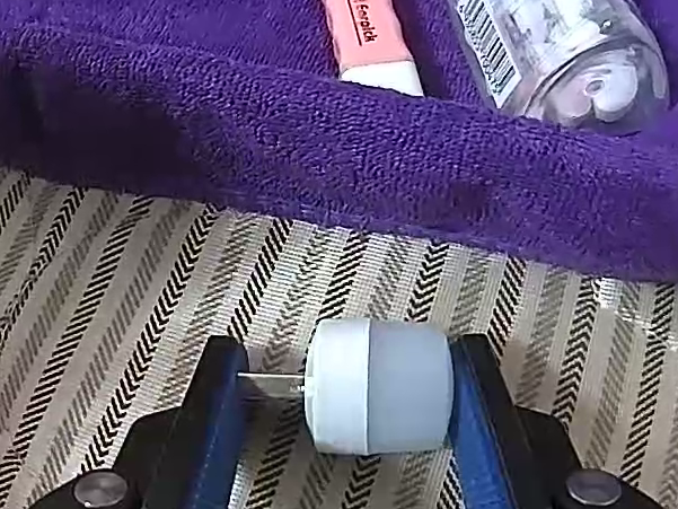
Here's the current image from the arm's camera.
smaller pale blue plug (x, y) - (379, 387)
